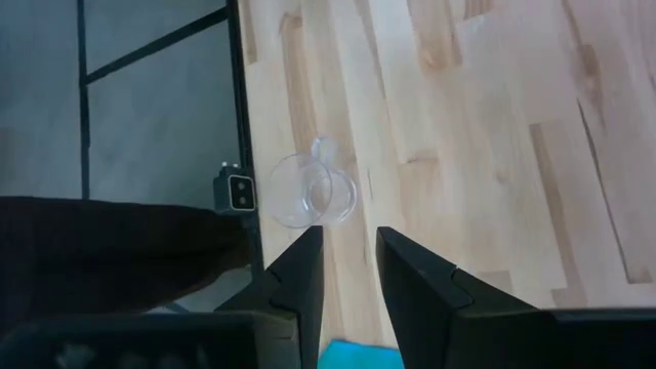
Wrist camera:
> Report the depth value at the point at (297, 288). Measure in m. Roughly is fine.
Roughly 0.07 m
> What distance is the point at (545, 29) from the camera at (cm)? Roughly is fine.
Roughly 33 cm
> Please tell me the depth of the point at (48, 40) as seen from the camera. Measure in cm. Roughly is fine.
Roughly 230 cm
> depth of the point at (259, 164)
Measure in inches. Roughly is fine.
Roughly 18 in
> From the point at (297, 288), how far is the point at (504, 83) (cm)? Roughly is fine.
Roughly 35 cm
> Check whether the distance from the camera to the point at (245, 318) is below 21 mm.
No
